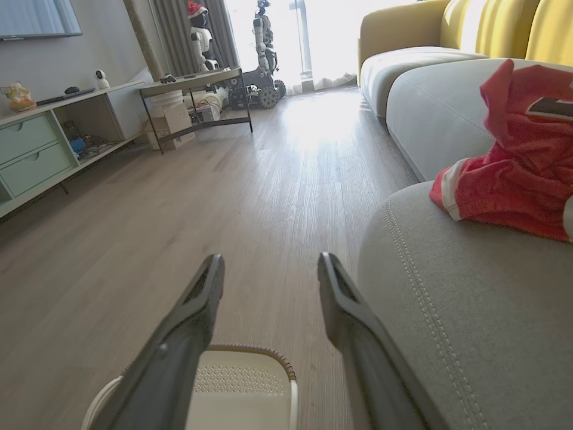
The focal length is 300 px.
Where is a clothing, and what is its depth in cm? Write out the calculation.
Location: (544, 161)
Endpoints: (538, 234), (571, 72)
Size in the image = sqrt((571 - 538)^2 + (234 - 72)^2) = 165 px
Actual size: about 14.4 cm
Distance from the camera = focal length * actual size / size in the image = 300 * 14.4 / 165 = 26.2 cm
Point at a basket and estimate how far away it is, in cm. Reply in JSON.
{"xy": [245, 377], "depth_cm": 48.6}
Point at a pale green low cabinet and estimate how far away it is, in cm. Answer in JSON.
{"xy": [4, 156], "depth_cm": 139.7}
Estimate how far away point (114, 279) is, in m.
1.015
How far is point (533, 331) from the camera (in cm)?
22.4
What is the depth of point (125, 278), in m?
1.010
